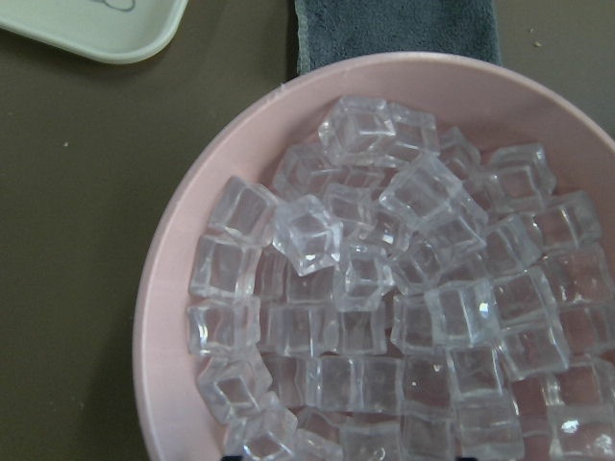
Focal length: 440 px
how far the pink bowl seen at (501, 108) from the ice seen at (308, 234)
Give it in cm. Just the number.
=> 9.3
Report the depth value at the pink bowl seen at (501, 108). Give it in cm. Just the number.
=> 17.8
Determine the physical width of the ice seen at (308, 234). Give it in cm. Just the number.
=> 3.4
